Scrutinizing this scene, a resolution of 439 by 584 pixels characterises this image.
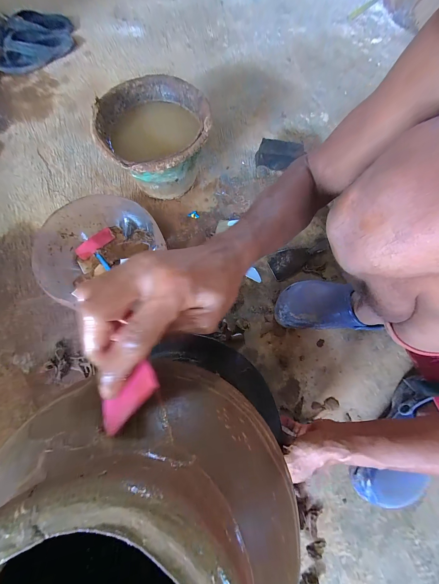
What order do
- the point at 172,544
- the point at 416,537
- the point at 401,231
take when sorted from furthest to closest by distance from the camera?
the point at 416,537, the point at 401,231, the point at 172,544

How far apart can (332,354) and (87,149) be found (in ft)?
2.815

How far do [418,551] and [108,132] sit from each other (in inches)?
40.49

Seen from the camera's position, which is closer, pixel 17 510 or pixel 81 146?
pixel 17 510

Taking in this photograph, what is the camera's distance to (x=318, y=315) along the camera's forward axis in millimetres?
486

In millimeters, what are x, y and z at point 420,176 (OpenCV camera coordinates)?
(111, -64, 129)

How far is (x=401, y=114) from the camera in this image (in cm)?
20.1

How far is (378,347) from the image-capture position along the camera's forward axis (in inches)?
20.59

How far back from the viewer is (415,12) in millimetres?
774

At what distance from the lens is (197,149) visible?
0.477m

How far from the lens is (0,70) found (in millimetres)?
773

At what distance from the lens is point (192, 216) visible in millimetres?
608

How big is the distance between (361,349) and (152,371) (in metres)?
0.524

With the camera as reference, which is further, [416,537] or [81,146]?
[81,146]

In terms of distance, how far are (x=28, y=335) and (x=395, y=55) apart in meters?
1.372

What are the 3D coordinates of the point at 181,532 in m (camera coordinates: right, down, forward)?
(-0.016, 0.105, 0.102)

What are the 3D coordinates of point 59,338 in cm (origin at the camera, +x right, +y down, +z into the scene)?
(-36.0, 10.5, 52.4)

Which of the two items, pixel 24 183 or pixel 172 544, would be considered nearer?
pixel 172 544

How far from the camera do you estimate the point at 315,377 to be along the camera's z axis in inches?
19.79

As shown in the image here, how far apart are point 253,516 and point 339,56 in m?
1.176

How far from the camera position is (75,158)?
0.673m

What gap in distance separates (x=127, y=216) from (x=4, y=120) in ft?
1.937

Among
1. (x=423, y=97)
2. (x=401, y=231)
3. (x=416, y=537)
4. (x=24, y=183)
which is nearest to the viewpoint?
(x=401, y=231)
